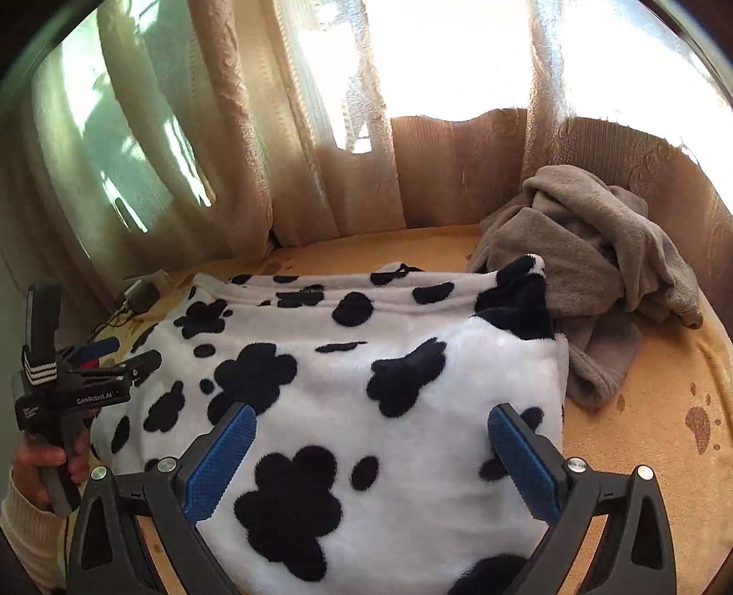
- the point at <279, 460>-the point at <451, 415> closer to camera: the point at <451, 415>
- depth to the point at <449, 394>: 13.1 cm
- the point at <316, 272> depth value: 36.0 cm
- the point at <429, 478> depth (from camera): 11.7 cm
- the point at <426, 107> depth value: 24.0 cm
